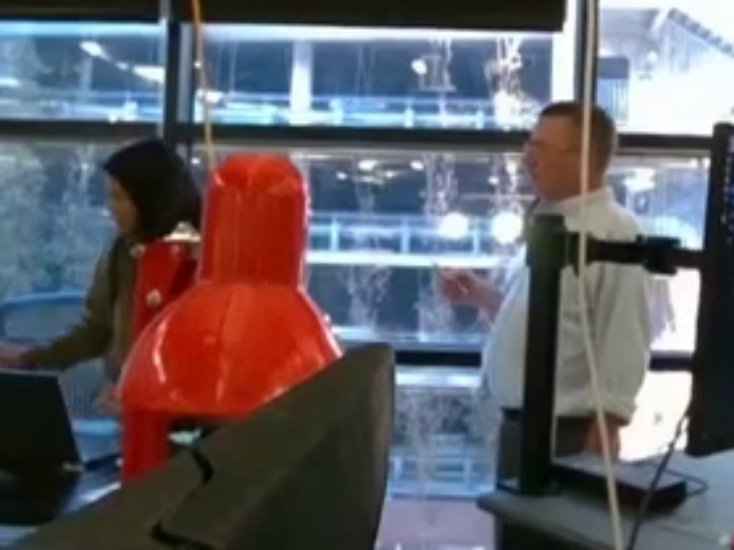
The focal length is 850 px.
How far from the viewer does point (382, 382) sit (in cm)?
10.0

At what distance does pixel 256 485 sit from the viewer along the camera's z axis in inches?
2.79

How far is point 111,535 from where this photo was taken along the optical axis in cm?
6.5

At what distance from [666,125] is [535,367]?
234.6cm

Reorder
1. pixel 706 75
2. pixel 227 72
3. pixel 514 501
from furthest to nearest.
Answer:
pixel 227 72 → pixel 706 75 → pixel 514 501

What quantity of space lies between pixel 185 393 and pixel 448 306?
2958 mm

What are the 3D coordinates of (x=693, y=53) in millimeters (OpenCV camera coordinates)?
(1280, -870, 3157)

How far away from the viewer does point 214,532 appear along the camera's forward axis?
0.211 ft

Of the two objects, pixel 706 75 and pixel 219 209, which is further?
pixel 706 75

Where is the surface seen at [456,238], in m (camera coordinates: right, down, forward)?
(0.360, -0.146, 3.333)

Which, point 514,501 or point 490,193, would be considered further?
point 490,193

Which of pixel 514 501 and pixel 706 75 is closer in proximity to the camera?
pixel 514 501

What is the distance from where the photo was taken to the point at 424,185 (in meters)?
3.350

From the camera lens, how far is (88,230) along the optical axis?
3539mm

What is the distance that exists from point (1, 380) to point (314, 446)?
2.171 metres

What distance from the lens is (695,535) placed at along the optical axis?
3.356ft

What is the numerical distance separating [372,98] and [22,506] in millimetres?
2024

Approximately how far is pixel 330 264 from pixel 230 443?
11.126 feet

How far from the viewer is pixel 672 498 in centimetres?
113.0

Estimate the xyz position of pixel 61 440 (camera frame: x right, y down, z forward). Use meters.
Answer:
(-0.661, 0.364, 2.036)

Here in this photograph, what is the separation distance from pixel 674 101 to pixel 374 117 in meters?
1.188

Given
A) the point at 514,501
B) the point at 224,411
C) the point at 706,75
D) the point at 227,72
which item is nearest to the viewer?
the point at 224,411

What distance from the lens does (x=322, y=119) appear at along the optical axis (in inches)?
134.49
